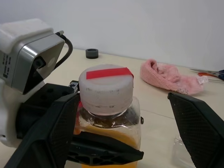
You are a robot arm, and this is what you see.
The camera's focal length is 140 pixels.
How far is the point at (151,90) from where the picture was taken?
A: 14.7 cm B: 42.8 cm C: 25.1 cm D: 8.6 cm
B
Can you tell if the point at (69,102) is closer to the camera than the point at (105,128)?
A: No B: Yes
B
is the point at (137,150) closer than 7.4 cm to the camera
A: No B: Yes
A
